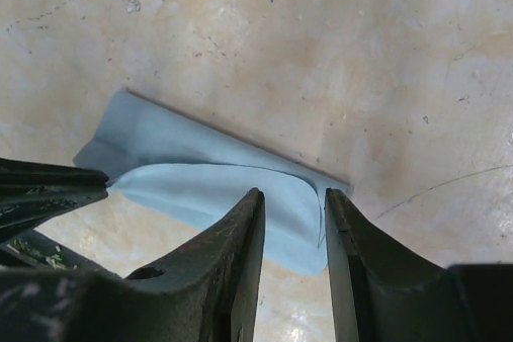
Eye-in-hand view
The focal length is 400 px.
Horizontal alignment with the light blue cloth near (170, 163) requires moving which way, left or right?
It's left for the light blue cloth near (170, 163).
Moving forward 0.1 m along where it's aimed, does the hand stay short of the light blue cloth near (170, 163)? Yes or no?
no
